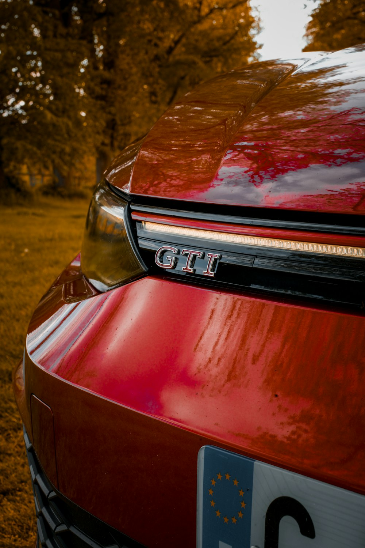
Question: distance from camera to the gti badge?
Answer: about 64.6 centimeters

